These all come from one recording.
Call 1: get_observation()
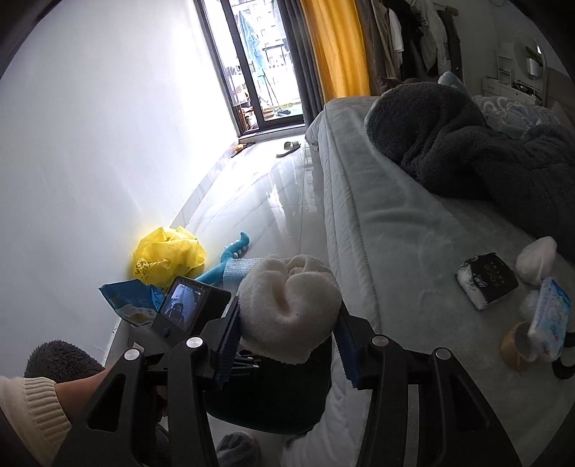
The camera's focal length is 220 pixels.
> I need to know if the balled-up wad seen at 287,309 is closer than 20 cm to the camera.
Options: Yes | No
Yes
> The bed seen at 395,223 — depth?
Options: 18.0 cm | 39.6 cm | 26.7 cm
26.7 cm
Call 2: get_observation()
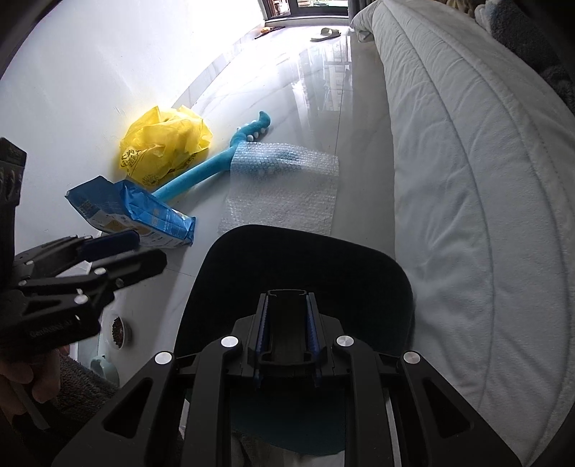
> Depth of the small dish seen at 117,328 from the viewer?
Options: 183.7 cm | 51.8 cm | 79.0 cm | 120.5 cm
51.8 cm
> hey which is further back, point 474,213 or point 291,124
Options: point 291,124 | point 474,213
point 291,124
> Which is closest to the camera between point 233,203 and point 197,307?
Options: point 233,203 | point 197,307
point 197,307
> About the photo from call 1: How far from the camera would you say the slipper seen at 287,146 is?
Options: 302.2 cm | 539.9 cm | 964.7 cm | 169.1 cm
169.1 cm
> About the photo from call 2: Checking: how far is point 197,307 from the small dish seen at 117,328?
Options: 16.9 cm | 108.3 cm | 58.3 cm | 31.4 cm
58.3 cm
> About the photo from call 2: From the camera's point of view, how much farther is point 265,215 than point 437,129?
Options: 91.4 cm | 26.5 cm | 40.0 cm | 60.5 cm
40.0 cm
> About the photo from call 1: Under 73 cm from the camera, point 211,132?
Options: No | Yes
No
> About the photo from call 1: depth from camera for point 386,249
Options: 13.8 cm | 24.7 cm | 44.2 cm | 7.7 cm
24.7 cm
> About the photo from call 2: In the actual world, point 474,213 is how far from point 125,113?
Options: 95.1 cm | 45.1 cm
95.1 cm
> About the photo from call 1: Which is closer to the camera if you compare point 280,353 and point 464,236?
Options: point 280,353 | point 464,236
point 280,353
